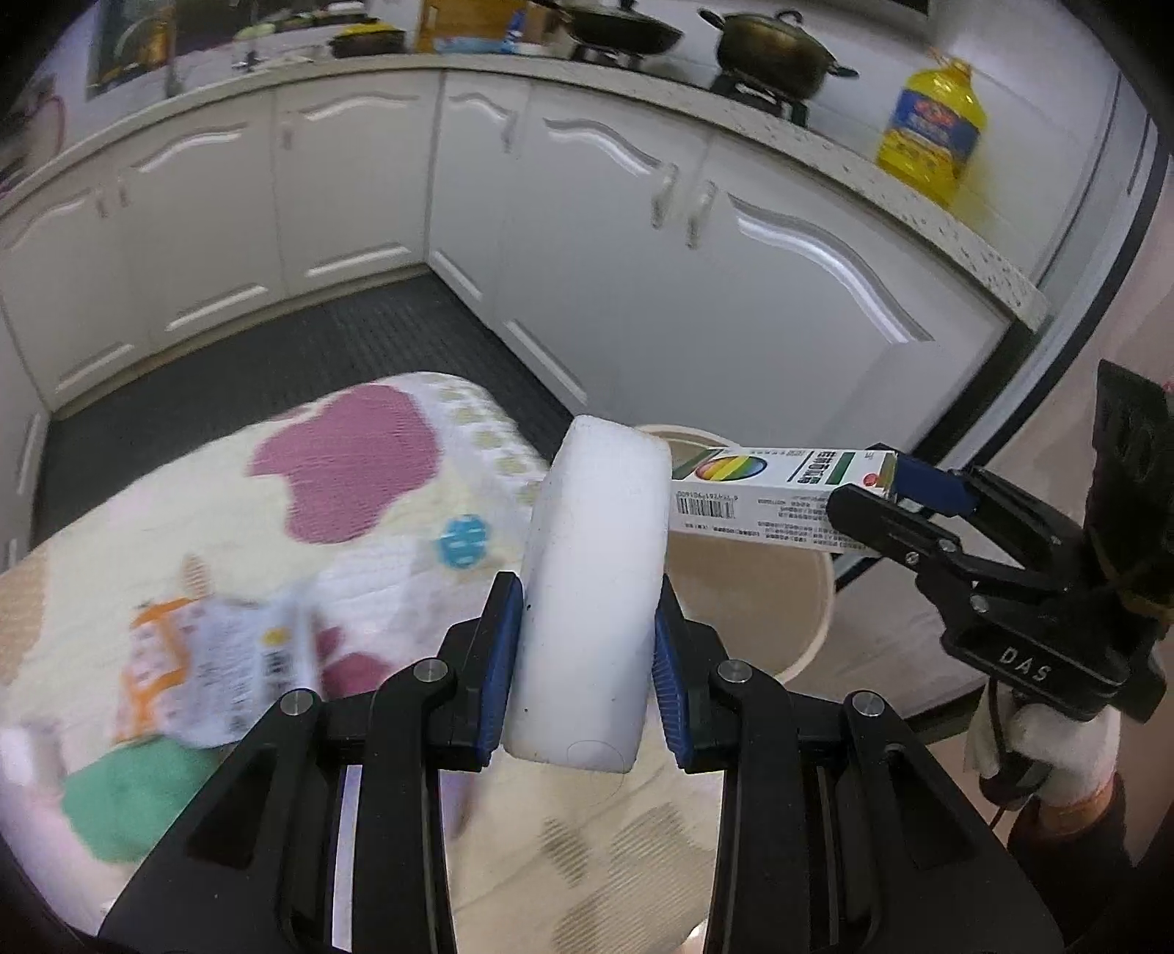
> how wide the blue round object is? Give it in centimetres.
2.8 cm
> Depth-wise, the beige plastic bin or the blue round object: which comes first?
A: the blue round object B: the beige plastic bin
A
